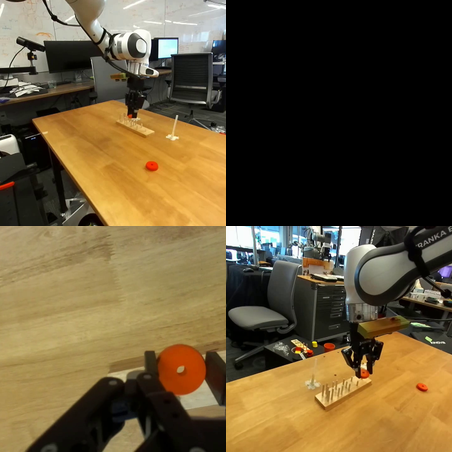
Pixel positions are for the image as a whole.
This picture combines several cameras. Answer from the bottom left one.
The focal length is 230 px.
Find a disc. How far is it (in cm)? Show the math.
Pixel: (183, 383)
Edges: (179, 344), (184, 394)
Size in pixels = √((184 − 179)² + (394 − 344)²) = 50 px
Actual size ≈ 3.6 cm
Distance = focal length × actual size / size in pixels = 230 × 3.6 / 50 = 16.6 cm
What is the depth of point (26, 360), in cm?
26.5
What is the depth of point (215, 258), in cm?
22.9
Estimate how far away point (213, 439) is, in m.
0.083
